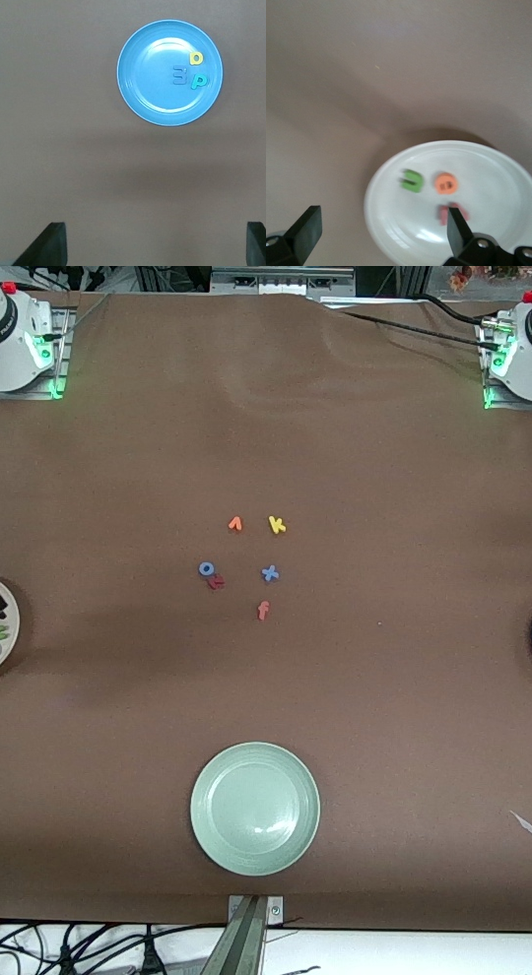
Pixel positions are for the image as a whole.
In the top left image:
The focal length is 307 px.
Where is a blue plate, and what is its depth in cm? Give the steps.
Pixel: (151, 82)
Edges: (117, 72), (222, 72)
Size in pixels = 222 - 117 = 105 px
Physical size ~ 19.7 cm
Depth = focal length * physical size / size in pixels = 307 * 19.7 / 105 = 57.6 cm
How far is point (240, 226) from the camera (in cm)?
64.4
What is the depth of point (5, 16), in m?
0.569
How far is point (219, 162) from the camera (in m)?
0.622
